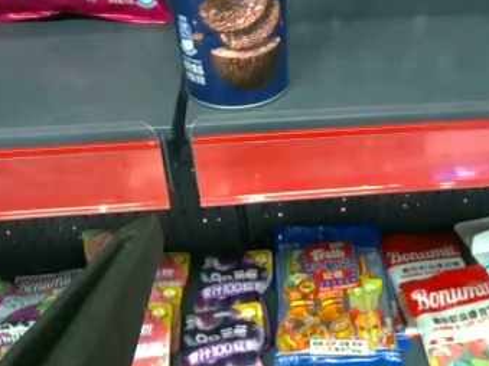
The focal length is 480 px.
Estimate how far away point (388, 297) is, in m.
0.664
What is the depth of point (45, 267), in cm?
79.5
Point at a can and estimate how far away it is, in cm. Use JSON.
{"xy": [228, 16], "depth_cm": 24.5}
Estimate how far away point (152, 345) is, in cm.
61.5
